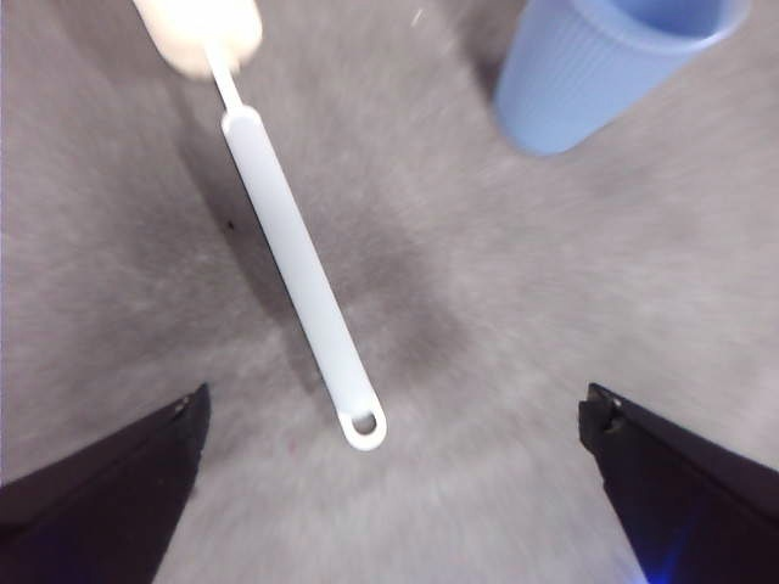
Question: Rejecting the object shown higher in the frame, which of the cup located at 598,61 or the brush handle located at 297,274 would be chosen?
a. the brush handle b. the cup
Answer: a. the brush handle

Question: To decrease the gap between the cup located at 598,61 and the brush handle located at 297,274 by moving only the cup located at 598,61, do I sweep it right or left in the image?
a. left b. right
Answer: a. left

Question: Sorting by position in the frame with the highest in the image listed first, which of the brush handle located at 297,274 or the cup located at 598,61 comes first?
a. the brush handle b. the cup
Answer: b. the cup

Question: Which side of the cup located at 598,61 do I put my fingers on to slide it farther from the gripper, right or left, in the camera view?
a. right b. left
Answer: b. left

